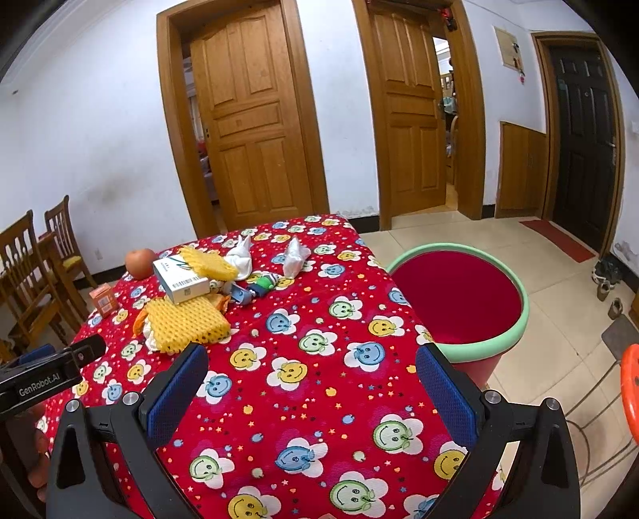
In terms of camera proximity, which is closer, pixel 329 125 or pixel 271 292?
pixel 271 292

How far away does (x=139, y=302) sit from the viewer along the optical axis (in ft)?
1.150

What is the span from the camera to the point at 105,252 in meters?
1.589

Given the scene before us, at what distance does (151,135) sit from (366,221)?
166.3cm

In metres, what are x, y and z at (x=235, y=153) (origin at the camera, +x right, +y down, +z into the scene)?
(-0.602, -0.919, 1.667)

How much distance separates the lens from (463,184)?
182.7 cm

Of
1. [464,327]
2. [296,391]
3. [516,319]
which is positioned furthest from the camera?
[464,327]

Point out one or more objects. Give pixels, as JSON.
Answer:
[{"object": "orange stool", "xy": [631, 383]}, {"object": "foam net", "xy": [186, 323]}]

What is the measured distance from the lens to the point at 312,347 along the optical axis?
0.235m

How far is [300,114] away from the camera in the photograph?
1321 mm

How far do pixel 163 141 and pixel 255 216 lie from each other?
96.6cm

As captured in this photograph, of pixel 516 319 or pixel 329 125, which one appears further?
pixel 329 125

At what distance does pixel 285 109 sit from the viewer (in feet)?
4.714

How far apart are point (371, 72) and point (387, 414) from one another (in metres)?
1.732

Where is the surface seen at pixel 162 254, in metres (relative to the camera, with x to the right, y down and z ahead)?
(-0.373, -0.045, 0.522)

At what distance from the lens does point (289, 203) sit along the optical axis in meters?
1.838

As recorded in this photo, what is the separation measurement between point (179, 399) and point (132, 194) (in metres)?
1.949

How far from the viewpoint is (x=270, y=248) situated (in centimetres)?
45.0
